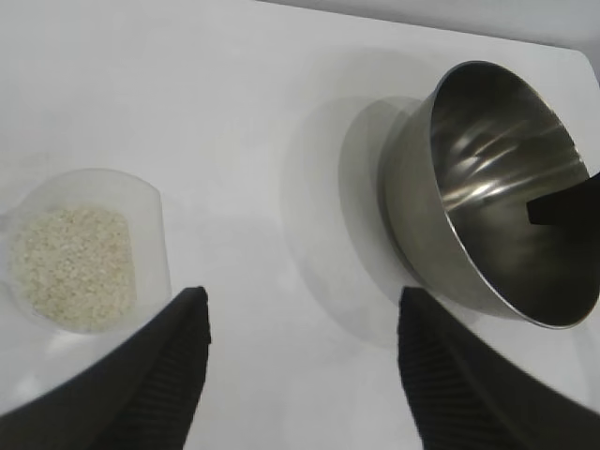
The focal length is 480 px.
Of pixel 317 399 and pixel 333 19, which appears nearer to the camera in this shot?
pixel 317 399

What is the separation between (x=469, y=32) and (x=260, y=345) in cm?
46.3

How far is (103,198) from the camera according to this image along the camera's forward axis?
0.263m

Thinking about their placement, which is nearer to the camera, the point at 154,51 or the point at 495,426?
the point at 495,426

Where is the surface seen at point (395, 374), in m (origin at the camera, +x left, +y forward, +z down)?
(-0.067, 0.365, 0.122)

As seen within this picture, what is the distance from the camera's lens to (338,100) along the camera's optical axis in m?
0.420

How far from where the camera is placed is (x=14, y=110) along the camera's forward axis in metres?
0.272

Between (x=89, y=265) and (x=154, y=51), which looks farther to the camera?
(x=154, y=51)

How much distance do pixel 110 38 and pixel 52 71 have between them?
0.150 ft

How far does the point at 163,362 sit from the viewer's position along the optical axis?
0.087 meters

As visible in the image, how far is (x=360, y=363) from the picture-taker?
351 millimetres

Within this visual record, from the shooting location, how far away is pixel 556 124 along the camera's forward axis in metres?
0.413

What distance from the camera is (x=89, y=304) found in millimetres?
216

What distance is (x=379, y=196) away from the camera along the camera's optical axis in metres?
0.410

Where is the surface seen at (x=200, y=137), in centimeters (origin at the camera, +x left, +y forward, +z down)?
(7.3, 33.4, -5.2)

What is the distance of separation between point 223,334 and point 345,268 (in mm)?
109

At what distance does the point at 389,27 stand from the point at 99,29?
11.37 inches

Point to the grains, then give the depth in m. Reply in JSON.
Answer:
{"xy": [70, 267], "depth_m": 0.219}
